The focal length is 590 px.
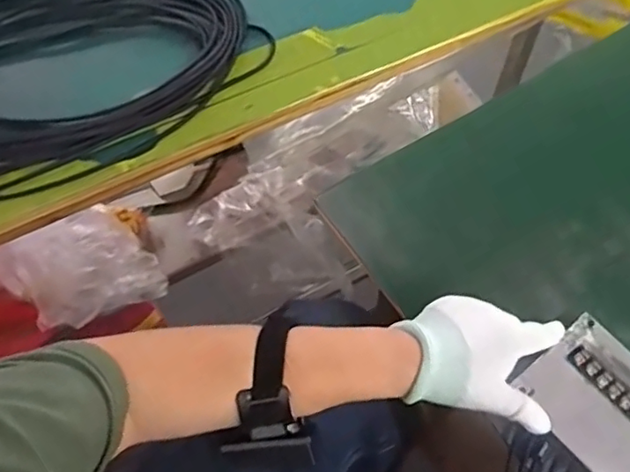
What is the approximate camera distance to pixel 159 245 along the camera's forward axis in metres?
0.923

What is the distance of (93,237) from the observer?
80.9 centimetres

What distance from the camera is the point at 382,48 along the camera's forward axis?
621 mm

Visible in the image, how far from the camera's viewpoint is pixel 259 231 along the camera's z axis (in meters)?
0.940

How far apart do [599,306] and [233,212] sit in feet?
1.898

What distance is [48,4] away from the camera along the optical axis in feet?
2.119

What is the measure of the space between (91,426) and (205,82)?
35.0cm

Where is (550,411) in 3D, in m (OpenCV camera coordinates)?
(0.179, 0.134, 0.426)

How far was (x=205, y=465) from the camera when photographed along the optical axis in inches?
19.95

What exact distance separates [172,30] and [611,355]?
1.692ft

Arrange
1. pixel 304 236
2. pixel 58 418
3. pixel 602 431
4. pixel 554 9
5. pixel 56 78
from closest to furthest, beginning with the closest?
1. pixel 58 418
2. pixel 602 431
3. pixel 56 78
4. pixel 554 9
5. pixel 304 236

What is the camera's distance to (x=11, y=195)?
542 millimetres

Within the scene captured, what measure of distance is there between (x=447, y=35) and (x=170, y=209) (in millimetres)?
513

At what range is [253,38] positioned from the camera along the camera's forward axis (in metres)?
0.621

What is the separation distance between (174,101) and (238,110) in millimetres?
59

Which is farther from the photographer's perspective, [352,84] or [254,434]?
[352,84]

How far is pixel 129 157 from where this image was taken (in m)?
0.559

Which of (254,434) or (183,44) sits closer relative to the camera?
(254,434)

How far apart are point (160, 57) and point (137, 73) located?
29 millimetres

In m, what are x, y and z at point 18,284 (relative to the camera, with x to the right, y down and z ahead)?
(-0.400, 0.069, 0.842)

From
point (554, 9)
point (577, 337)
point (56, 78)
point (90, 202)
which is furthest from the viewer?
point (554, 9)

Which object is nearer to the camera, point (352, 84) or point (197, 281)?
point (352, 84)

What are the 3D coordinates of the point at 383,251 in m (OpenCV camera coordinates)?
(0.062, 0.014, 0.525)
